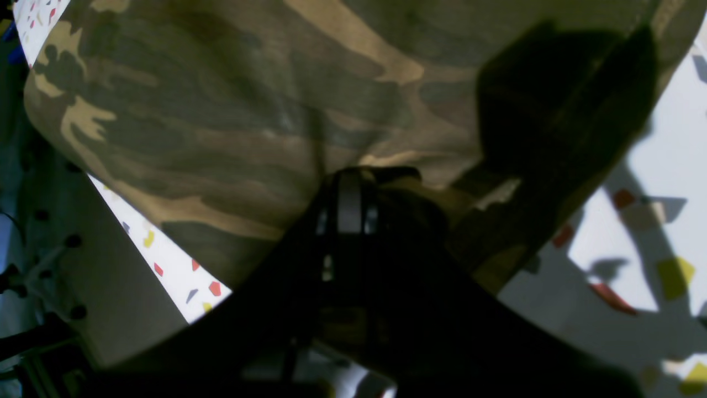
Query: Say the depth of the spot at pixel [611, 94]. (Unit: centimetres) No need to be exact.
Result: 10
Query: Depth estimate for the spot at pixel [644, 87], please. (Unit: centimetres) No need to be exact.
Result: 10
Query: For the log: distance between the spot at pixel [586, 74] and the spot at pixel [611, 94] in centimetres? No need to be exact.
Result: 1
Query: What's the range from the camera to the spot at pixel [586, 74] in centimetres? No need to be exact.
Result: 10
